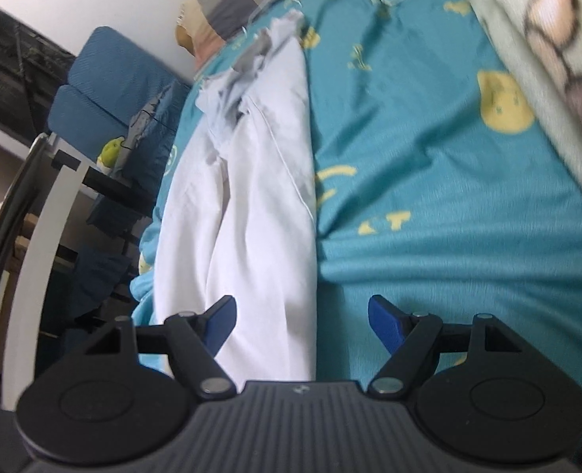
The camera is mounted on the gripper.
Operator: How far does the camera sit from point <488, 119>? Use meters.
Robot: Approximately 0.193 meters.
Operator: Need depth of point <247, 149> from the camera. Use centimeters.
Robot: 33.5 centimeters.
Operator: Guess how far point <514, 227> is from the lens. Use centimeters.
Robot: Point <514, 227> sits about 13.9 centimeters away.
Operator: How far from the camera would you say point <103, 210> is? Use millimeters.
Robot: Around 1201 millimeters.
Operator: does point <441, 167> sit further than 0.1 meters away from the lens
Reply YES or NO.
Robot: YES
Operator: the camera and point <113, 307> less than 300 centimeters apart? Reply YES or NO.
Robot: YES
